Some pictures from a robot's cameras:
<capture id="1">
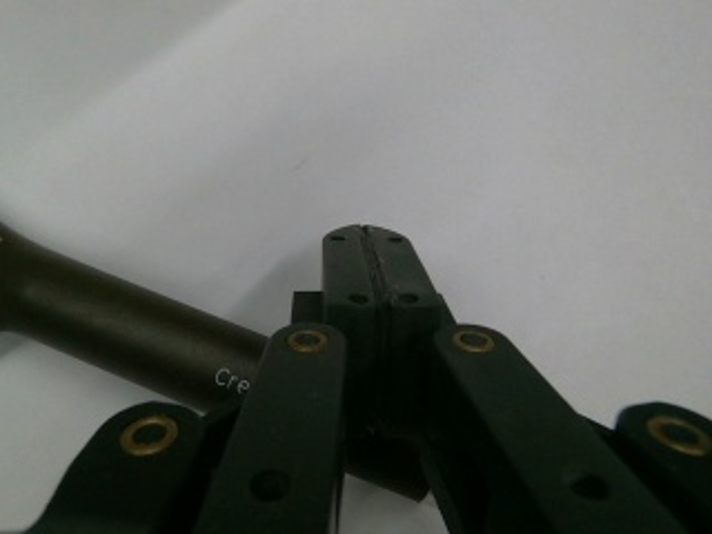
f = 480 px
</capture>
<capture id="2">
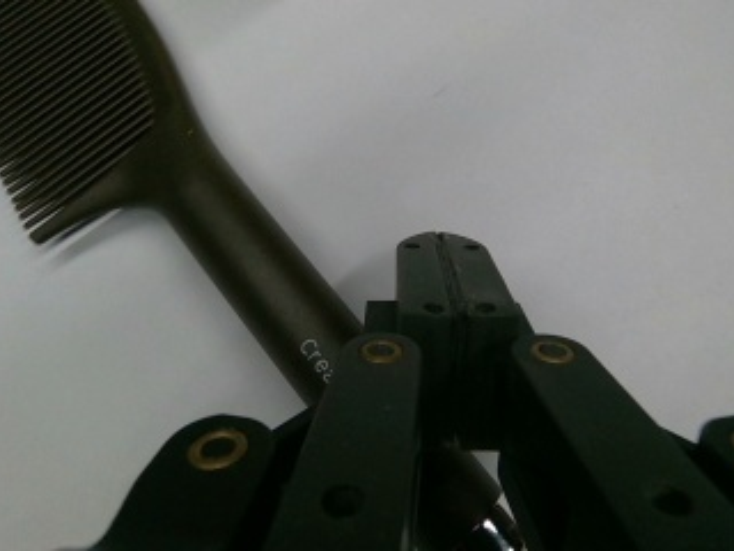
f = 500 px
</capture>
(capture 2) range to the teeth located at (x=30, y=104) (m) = 0.132
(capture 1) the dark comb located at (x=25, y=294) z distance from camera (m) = 0.095
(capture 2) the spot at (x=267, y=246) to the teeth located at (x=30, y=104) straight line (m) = 0.080
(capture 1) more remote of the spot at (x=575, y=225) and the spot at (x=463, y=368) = spot at (x=575, y=225)
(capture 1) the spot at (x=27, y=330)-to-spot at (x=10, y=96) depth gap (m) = 0.024
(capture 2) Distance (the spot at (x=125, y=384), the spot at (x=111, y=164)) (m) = 0.052
